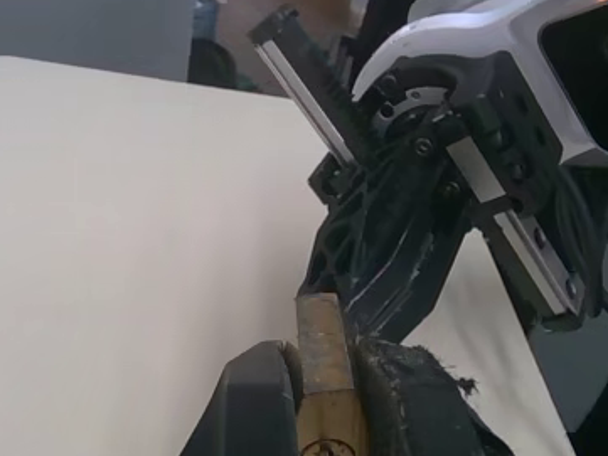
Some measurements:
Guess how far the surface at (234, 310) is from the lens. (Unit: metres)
0.330 metres
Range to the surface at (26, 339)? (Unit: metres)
0.285 metres
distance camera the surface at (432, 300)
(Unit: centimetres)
16.8 centimetres
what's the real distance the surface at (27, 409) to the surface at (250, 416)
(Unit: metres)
0.210 metres
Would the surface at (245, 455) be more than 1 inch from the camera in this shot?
yes
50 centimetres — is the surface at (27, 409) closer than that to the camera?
yes
